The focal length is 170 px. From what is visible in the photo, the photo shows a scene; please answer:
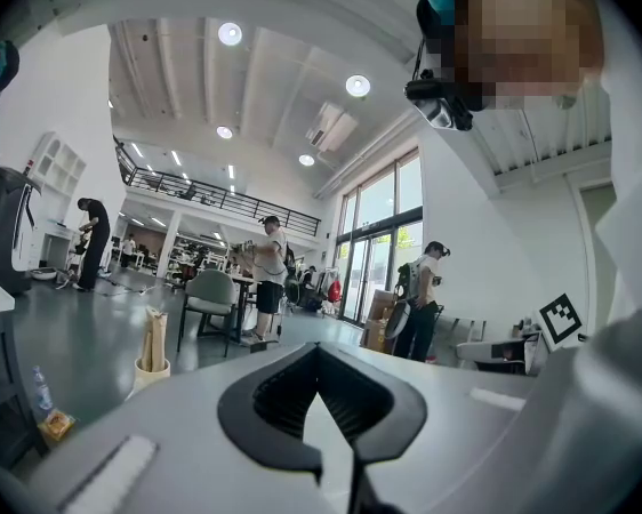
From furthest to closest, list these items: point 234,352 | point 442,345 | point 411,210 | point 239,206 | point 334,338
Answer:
1. point 239,206
2. point 411,210
3. point 334,338
4. point 442,345
5. point 234,352

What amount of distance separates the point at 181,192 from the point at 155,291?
178.54 inches

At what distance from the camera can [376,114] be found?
154.10 inches

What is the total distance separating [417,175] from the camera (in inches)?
140.38

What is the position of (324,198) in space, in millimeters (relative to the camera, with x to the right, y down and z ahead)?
(181, -2581, 7326)

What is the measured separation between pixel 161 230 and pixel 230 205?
11.216ft

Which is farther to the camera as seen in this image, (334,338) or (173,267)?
(173,267)

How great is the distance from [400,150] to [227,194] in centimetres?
618.0

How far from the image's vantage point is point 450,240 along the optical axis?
7.735ft

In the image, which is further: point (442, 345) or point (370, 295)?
point (370, 295)

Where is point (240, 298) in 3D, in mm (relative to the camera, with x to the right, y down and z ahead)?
(-938, 488, 1866)

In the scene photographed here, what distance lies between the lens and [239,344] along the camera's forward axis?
169.1 centimetres

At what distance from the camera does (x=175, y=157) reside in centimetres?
558.4

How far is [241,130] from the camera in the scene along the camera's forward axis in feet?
18.07

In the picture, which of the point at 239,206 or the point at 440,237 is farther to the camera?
the point at 239,206

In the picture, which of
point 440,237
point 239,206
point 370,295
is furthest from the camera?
point 239,206

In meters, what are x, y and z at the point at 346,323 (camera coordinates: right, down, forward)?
(0.681, 1.761, 4.342)

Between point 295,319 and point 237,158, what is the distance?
640.1 centimetres

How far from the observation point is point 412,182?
12.014 ft

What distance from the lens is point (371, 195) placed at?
16.550ft

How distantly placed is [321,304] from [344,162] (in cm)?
505.4

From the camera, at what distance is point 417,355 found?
1.69 metres

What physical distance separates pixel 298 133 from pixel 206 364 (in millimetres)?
6850
